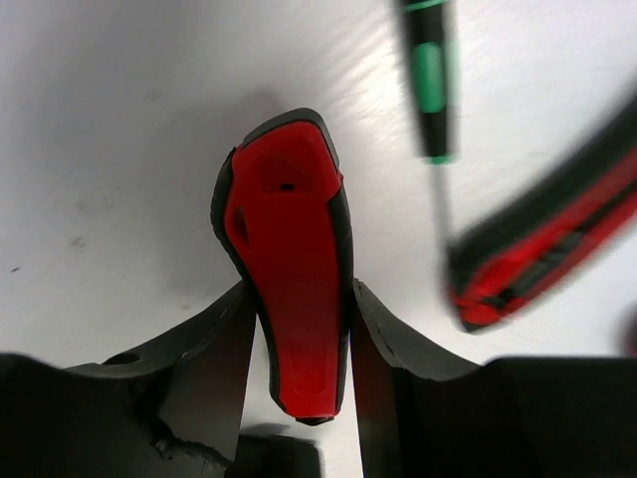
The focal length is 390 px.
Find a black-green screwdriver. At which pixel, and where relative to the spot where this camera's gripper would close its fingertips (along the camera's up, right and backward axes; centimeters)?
(426,80), offset (7.0, 4.1, 2.3)

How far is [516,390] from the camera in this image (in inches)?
1.25

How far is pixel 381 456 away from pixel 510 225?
0.11 metres

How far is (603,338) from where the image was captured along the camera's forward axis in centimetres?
20.4

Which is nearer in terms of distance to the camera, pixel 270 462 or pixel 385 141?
pixel 385 141

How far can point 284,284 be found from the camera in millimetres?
122

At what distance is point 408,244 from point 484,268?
0.03m

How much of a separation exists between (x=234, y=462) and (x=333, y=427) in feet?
0.19

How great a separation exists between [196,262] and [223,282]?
0.01 metres

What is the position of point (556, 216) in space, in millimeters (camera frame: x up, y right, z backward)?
(10, 88, -143)

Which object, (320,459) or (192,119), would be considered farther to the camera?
(320,459)

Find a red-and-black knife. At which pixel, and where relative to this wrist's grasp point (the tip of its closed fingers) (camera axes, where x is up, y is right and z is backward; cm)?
(289,259), offset (1.2, -0.2, 3.4)

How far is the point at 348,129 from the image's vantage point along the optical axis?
137 mm

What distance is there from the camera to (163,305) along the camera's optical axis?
6.51 inches

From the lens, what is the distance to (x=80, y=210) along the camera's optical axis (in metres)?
0.14

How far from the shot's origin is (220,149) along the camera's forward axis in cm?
13.6

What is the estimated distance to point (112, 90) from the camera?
0.403 ft

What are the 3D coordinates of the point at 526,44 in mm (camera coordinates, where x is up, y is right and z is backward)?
(67, 69, -128)

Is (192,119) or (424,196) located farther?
(424,196)
